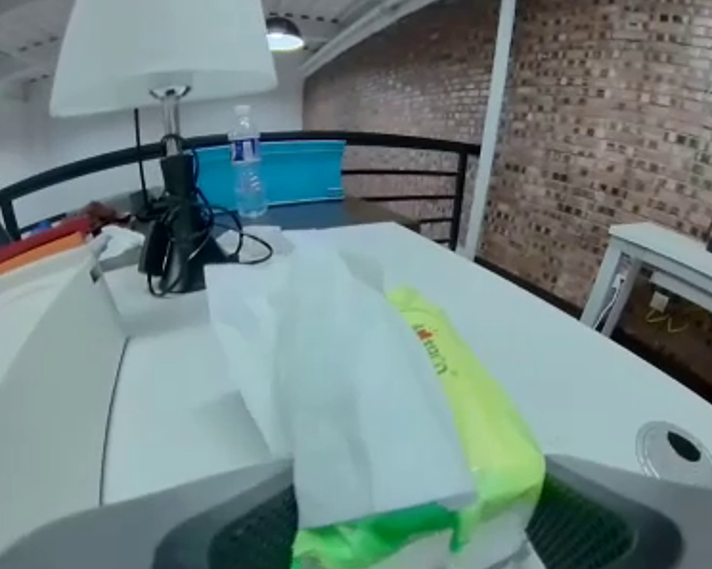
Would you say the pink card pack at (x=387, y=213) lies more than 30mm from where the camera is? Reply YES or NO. I don't see any pink card pack in this image.
